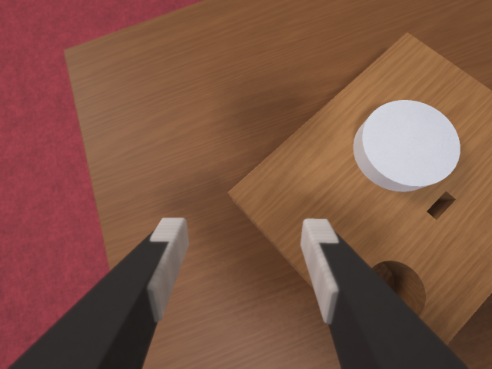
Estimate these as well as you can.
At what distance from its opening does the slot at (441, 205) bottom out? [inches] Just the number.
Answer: 0.4
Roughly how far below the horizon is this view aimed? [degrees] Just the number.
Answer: 76
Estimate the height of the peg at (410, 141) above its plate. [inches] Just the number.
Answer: 0.5
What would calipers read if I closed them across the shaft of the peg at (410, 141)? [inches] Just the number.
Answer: 1.8
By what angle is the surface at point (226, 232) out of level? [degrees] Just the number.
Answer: 0
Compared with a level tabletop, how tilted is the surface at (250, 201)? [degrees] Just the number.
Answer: 0
